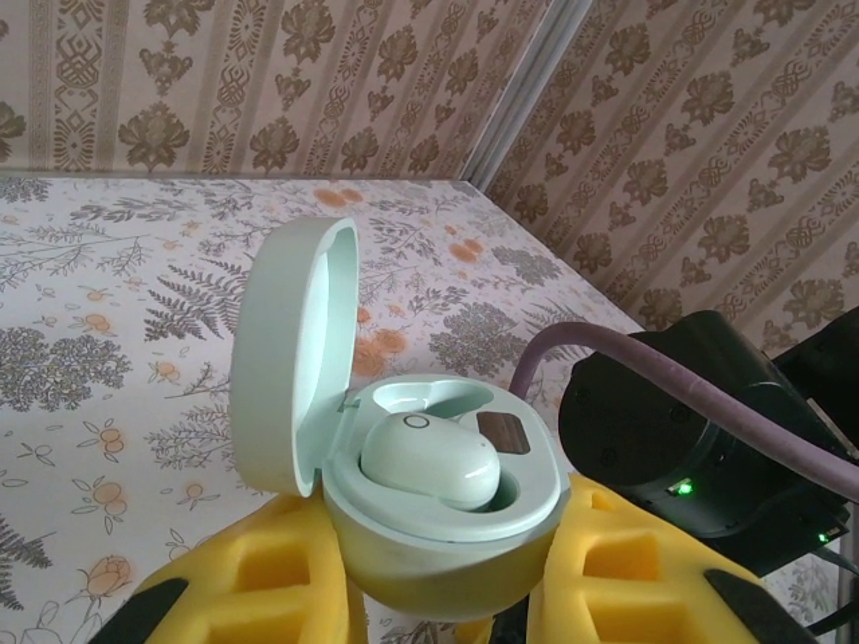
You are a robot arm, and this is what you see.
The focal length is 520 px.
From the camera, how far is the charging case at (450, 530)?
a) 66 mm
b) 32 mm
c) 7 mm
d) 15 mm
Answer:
a) 66 mm
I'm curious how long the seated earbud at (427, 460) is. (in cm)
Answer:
2.1 cm.
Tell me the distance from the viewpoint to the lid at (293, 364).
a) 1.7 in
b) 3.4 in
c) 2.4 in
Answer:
c) 2.4 in
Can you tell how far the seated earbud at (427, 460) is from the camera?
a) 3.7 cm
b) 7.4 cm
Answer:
b) 7.4 cm
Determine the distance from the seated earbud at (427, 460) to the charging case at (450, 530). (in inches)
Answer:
0.4 in.
